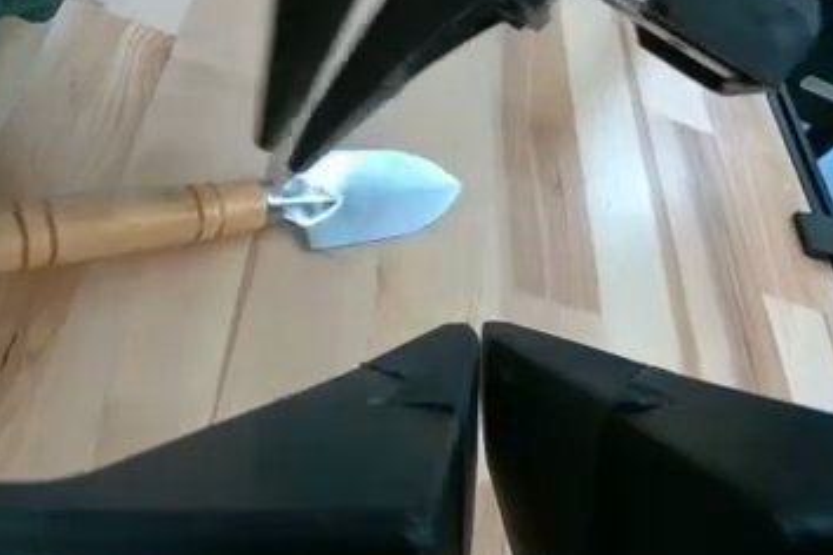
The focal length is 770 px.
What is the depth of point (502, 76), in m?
0.35
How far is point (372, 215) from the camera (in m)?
0.27
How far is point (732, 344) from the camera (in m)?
0.30
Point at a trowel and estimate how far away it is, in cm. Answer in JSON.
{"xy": [370, 196], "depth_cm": 27.4}
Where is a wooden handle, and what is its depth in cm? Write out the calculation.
Location: (41, 233)
Endpoints: (92, 197), (102, 258)
Size in pixels = √((102 - 92)² + (258 - 197)²) = 62 px
True size ≈ 1.7 cm
Distance from the camera = focal length × true size / size in pixels = 770 × 1.7 / 62 = 21.1 cm
